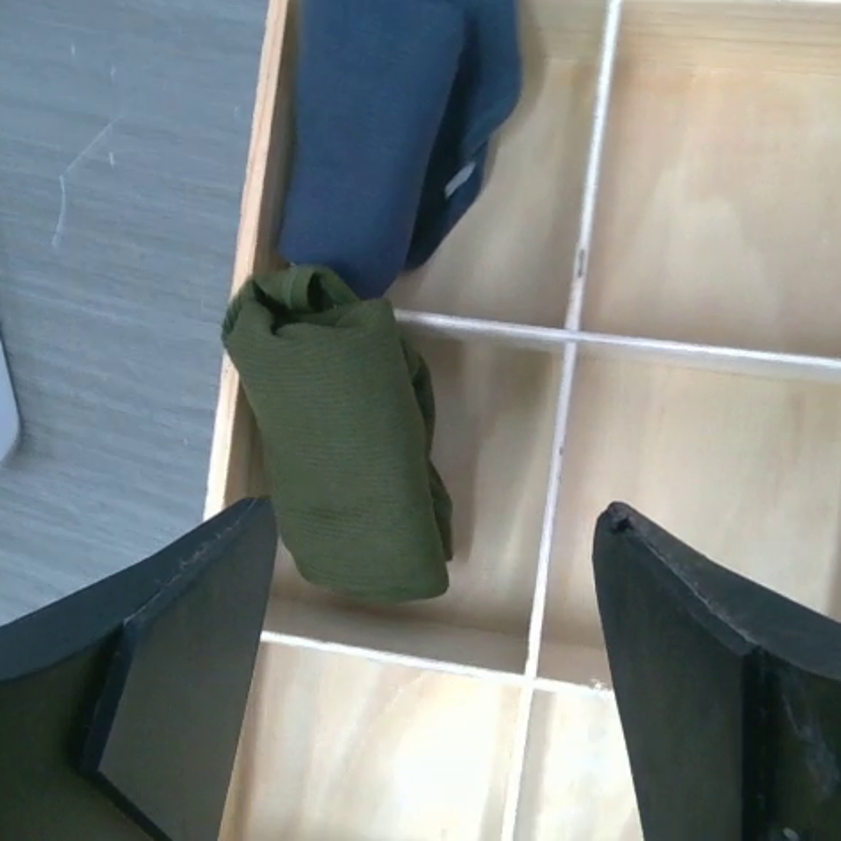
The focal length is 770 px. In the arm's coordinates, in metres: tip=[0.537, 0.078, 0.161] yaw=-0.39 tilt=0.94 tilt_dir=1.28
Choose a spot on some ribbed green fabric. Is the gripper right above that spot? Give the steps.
Ribbed green fabric: at (334, 376)
Going straight down, the gripper lands at: (482, 492)
Gap right in the image ~ -0.038 m
Gap up in the image ~ 0.036 m
Image right, in the arm's axes = (cos(yaw), sin(yaw)) = (cos(-0.39), sin(-0.39)) = (0.925, -0.380)
Image up, in the arm's axes = (-sin(yaw), cos(yaw)) = (0.380, 0.925)
Move = gap right * image right + gap up * image up = -0.038 * (0.925, -0.380) + 0.036 * (0.380, 0.925) = (-0.021, 0.048) m
Target = tip + move = (0.537, 0.078) + (-0.021, 0.048) = (0.516, 0.126) m
Length of the move = sqrt((-0.021)**2 + 0.048**2) = 0.052 m
Lined up (within 0.02 m)? 0.052 >= 0.02, so no
